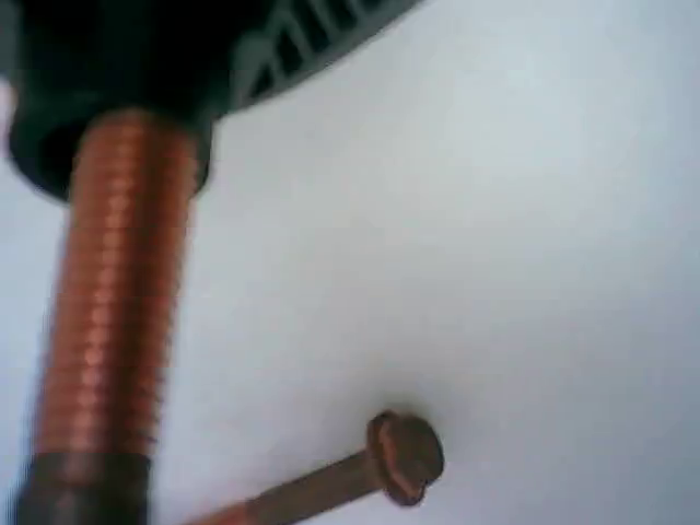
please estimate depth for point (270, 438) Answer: 17.2 centimeters
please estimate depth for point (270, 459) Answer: 17.1 centimeters
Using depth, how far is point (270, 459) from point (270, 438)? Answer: 0.7 centimeters
